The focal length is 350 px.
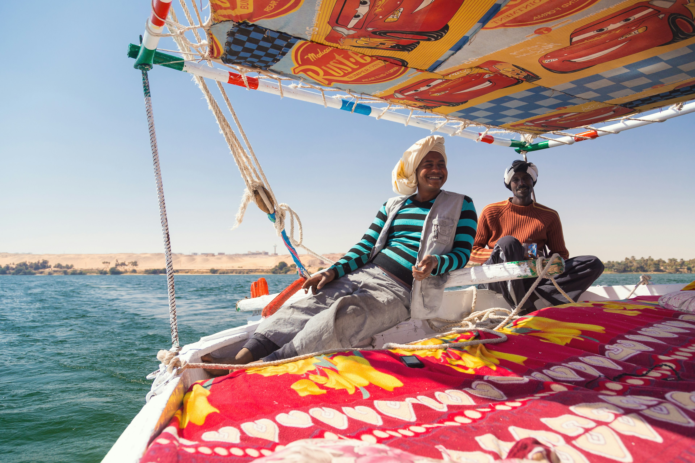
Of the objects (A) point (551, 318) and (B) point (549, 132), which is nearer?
(A) point (551, 318)

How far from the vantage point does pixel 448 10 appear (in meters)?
1.40

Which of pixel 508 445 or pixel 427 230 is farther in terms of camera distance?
pixel 427 230

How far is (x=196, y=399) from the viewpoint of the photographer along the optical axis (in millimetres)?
1004

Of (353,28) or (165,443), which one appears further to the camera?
(353,28)

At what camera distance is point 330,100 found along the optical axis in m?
2.38

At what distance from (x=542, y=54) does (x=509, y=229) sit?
1.46 meters

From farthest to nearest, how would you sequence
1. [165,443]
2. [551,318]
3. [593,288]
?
[593,288] > [551,318] > [165,443]

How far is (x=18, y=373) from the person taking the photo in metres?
4.59

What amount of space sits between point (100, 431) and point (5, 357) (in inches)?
179

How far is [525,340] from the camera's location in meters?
1.56

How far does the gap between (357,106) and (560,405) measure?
6.94 ft

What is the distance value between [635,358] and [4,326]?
485 inches

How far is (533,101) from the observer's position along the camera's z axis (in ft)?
7.73

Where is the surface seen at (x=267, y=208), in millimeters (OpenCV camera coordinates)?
(-672, -195, 2920)

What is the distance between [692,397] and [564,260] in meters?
1.43

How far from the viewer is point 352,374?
47.2 inches

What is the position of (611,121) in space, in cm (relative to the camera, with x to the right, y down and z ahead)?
(213, -89, 281)

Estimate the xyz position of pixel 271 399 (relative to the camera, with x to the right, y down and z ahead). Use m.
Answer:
(-0.22, 0.48, 1.00)

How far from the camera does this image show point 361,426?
0.87 m

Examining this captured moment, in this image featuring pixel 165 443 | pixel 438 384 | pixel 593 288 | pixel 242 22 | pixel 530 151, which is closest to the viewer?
pixel 165 443

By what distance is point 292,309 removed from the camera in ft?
5.66

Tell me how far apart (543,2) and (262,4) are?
1.09 m
